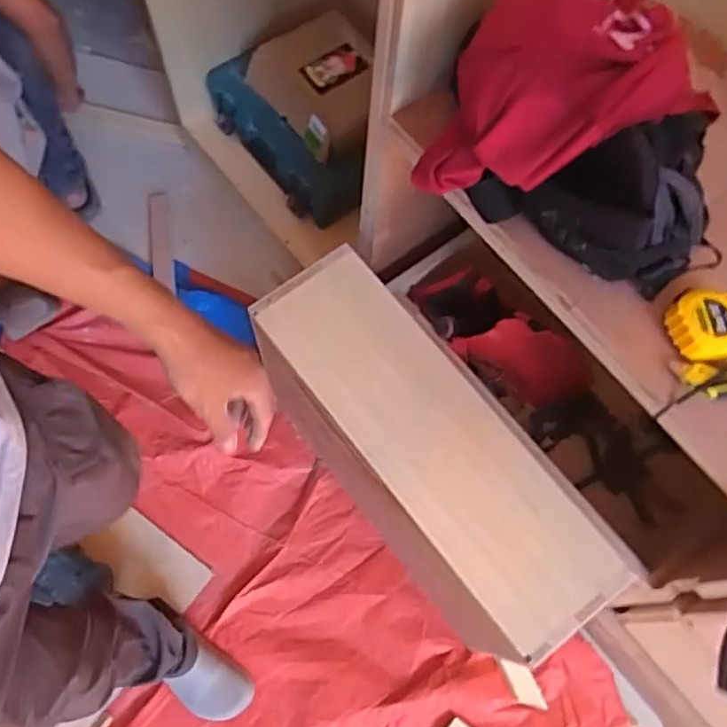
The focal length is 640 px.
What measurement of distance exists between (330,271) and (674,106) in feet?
1.67

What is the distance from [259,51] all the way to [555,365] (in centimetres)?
83.2

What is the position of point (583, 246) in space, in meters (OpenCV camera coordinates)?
(0.225, -0.118, 0.673)

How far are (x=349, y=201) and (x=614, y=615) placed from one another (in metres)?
0.88

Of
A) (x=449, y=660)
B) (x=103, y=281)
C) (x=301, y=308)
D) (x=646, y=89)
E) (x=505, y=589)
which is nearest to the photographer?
(x=103, y=281)

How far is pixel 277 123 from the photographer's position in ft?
4.20

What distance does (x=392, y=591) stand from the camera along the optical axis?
1.16m

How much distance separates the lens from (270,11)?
1315mm

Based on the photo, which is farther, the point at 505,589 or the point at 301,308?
the point at 301,308

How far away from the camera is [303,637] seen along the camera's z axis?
3.697 ft

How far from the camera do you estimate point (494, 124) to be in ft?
2.04

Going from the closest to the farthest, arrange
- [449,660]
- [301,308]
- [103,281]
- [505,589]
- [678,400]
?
[103,281], [678,400], [505,589], [301,308], [449,660]

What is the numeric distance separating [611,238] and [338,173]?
27.55 inches

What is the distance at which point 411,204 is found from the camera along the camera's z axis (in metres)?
1.05

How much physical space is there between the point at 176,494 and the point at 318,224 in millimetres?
604

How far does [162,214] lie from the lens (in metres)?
1.50

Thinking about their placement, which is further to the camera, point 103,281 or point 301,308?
point 301,308

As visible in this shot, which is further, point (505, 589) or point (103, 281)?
point (505, 589)

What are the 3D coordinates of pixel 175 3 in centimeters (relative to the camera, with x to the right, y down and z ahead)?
(-38.9, -73.6, 136.3)

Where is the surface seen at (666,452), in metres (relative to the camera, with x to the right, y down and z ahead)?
(0.551, 0.164, 1.174)

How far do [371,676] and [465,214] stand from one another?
807mm

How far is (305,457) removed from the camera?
4.096ft

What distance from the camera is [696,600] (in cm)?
86.9
